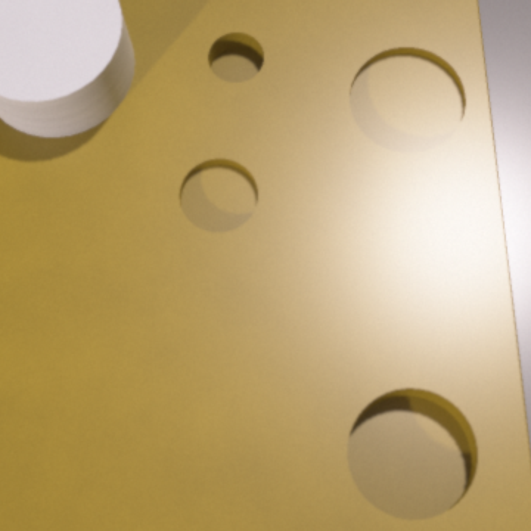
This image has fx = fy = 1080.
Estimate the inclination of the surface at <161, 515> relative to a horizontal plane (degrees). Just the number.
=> 0
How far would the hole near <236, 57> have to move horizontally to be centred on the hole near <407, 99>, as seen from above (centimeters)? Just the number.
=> 5
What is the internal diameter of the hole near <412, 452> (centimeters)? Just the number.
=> 3
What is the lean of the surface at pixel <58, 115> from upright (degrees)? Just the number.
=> 0
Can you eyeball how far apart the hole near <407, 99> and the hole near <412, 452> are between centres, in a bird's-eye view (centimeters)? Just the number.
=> 9
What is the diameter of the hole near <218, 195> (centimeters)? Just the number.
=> 2
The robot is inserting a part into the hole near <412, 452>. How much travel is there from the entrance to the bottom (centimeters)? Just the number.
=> 1
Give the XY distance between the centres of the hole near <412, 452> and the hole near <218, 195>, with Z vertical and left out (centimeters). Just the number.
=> 8
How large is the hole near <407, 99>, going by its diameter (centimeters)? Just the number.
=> 3
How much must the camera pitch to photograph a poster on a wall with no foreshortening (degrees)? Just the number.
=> 73
